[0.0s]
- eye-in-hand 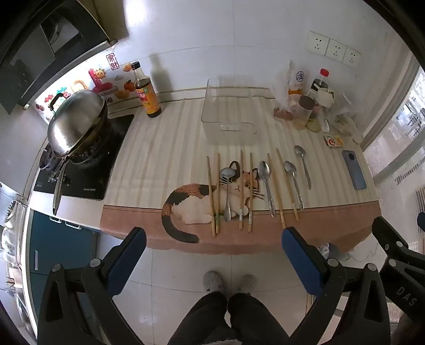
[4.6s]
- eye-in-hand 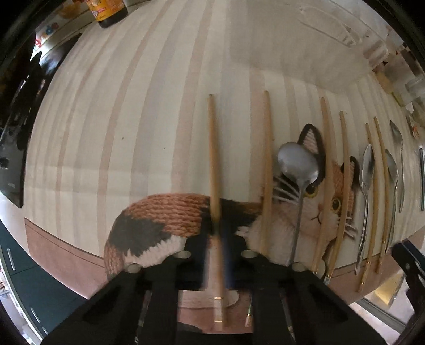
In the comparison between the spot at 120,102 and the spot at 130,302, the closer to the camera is the spot at 130,302.
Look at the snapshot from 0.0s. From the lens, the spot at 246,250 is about 405 mm away.
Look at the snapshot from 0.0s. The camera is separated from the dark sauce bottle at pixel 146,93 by 470 mm.
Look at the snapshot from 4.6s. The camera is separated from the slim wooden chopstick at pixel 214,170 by 127 mm.
